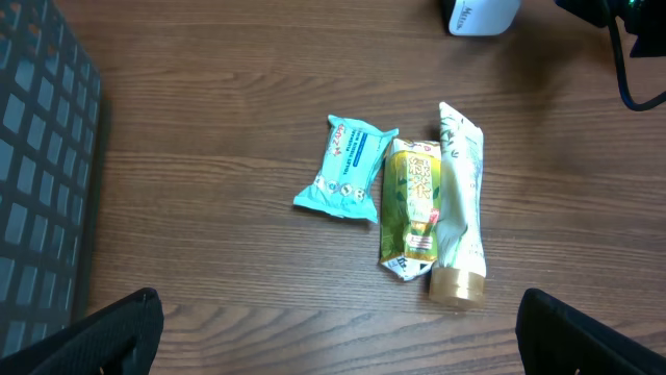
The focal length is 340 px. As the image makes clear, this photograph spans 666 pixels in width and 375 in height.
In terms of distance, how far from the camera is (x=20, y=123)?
234mm

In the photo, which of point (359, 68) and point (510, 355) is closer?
point (510, 355)

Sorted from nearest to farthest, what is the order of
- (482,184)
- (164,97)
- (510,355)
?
1. (510,355)
2. (482,184)
3. (164,97)

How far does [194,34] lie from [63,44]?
0.188 m

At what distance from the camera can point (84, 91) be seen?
0.328 m

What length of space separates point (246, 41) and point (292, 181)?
0.224m

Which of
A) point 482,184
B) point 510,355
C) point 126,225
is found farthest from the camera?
point 482,184

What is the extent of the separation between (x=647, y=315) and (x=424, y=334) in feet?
0.749

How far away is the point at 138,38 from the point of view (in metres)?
0.455

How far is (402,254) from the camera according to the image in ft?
1.020

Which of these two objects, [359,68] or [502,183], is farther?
[359,68]

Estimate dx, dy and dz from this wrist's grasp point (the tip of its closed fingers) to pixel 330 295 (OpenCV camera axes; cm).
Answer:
(-0.3, 7.1, 23.5)

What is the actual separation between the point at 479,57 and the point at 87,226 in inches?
20.22

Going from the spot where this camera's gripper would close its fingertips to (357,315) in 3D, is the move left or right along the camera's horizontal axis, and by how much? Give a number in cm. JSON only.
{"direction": "right", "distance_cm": 2.3}

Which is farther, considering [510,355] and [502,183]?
[502,183]

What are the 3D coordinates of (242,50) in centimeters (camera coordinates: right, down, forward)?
(-12.3, -18.5, 45.3)

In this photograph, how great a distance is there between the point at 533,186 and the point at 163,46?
0.500 m

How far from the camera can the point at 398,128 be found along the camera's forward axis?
0.413 m

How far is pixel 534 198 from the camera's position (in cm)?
38.0

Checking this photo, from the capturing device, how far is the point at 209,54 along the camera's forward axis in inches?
17.64

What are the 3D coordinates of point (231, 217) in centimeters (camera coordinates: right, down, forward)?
(-10.9, 3.0, 35.8)

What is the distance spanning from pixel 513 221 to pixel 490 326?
11.6 cm

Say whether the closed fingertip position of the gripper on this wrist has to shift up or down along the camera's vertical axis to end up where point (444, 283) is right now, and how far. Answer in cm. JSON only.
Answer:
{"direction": "down", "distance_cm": 5.3}

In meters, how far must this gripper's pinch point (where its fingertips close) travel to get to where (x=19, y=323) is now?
0.246

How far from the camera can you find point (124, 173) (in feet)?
1.226

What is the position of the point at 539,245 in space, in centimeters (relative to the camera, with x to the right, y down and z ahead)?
(21.9, 6.1, 35.9)

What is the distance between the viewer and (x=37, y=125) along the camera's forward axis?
0.829ft
